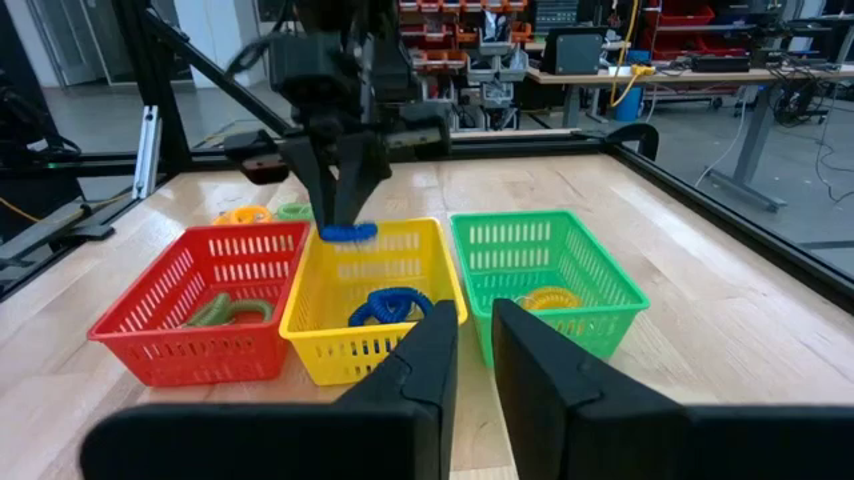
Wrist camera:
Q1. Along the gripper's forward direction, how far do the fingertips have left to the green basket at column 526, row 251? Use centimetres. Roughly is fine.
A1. 27 cm

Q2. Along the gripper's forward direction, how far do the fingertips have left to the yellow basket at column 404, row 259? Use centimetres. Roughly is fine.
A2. 26 cm

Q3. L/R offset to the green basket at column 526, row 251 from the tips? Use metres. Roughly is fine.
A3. right 0.08 m

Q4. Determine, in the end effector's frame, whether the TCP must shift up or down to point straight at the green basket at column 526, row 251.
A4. down

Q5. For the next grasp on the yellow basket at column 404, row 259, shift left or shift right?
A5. left

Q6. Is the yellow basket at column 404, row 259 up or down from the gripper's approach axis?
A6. down

